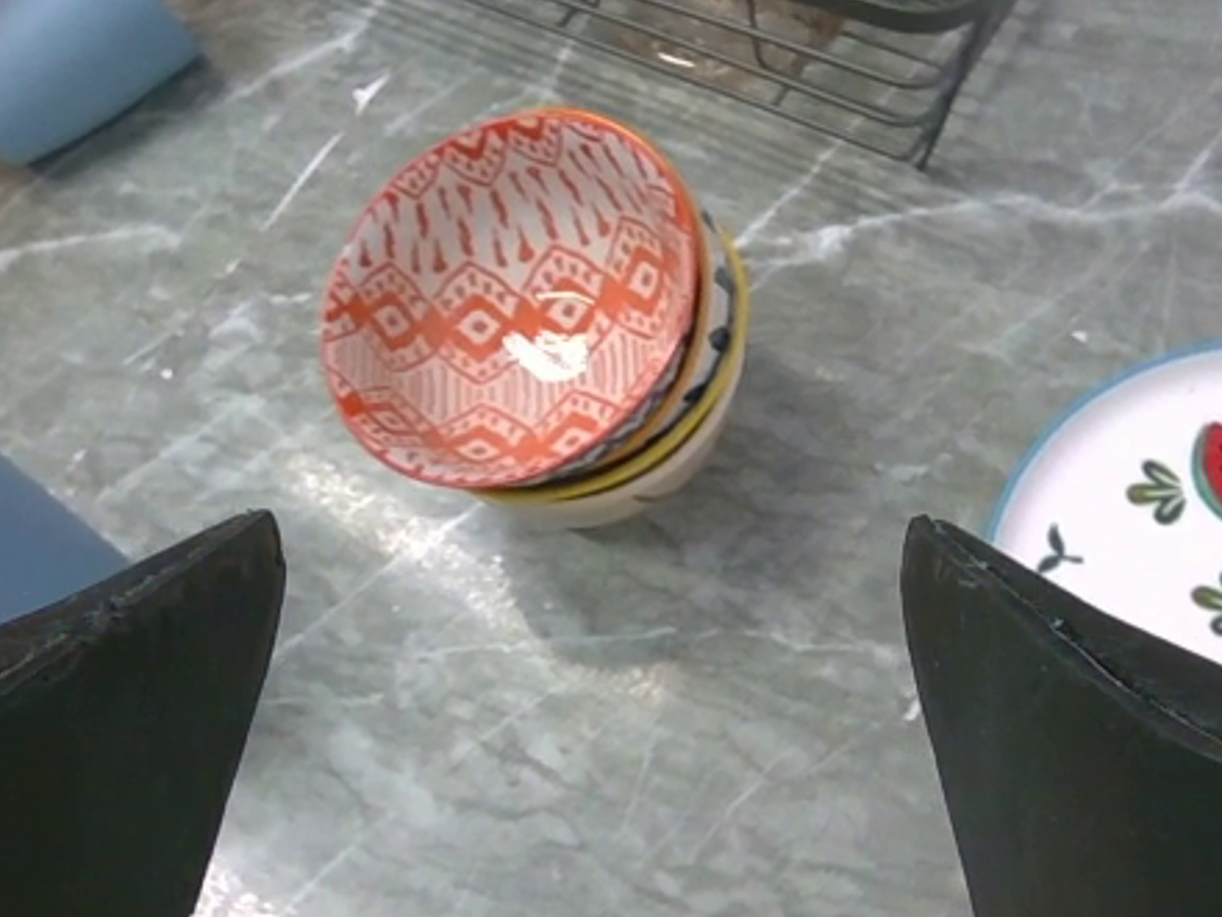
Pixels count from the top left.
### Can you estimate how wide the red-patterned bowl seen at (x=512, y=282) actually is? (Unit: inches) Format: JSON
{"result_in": 4.7}

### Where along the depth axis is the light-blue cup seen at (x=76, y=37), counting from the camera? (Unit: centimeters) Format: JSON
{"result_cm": 48.4}

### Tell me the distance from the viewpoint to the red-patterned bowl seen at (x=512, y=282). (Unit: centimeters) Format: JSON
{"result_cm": 36.5}

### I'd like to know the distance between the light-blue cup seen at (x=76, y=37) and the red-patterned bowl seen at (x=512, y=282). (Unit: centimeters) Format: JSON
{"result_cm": 26.9}

